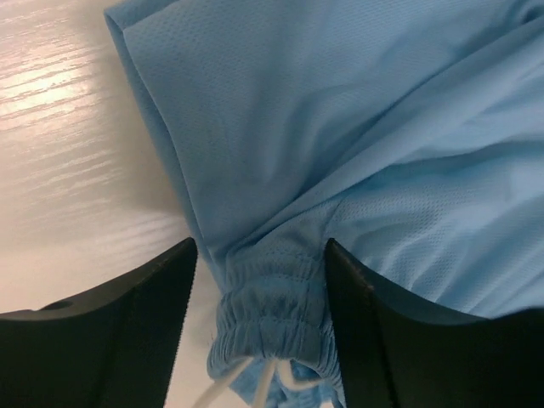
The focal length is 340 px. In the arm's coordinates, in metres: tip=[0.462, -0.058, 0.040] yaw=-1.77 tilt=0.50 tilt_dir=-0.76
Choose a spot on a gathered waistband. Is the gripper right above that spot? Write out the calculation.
Gathered waistband: at (272, 314)
Where the gripper would land: (258, 244)
Gap right in the picture ≈ -0.001 m
Gap up in the picture ≈ -0.016 m
Picture right, in the arm's axes = (cos(yaw), sin(yaw)) = (cos(-1.77), sin(-1.77)) = (-0.198, -0.980)
Picture up, in the arm's axes = (-sin(yaw), cos(yaw)) = (0.980, -0.198)
Move = gap right × picture right + gap up × picture up = -0.001 × (-0.198, -0.980) + (-0.016) × (0.980, -0.198) = (-0.015, 0.004) m
New position = tip + move = (0.462, -0.058) + (-0.015, 0.004) = (0.447, -0.054) m
Length of the move = √((-0.015)² + 0.004²) = 0.016 m
Lined up (within 0.02 m)? 0.016 < 0.02, so yes
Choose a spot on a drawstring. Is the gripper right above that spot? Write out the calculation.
Drawstring: at (266, 381)
Where the gripper would land: (258, 244)
Gap right in the picture ≈ -0.004 m
Gap up in the picture ≈ -0.056 m
Picture right, in the arm's axes = (cos(yaw), sin(yaw)) = (cos(-1.77), sin(-1.77)) = (-0.198, -0.980)
Picture up, in the arm's axes = (-sin(yaw), cos(yaw)) = (0.980, -0.198)
Move = gap right × picture right + gap up × picture up = -0.004 × (-0.198, -0.980) + (-0.056) × (0.980, -0.198) = (-0.054, 0.015) m
New position = tip + move = (0.462, -0.058) + (-0.054, 0.015) = (0.408, -0.043) m
Length of the move = √((-0.054)² + 0.015²) = 0.056 m
Lined up (within 0.02 m)? 0.056 ≥ 0.02, so no
